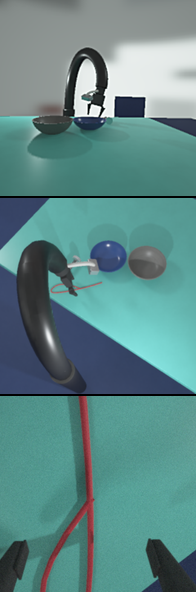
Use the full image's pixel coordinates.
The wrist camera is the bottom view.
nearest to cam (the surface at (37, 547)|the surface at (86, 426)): the surface at (86, 426)
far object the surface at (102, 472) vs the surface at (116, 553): the surface at (116, 553)
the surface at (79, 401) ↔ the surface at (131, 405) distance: 3 centimeters
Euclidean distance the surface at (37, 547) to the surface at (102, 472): 7 centimeters
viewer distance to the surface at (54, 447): 11 centimeters
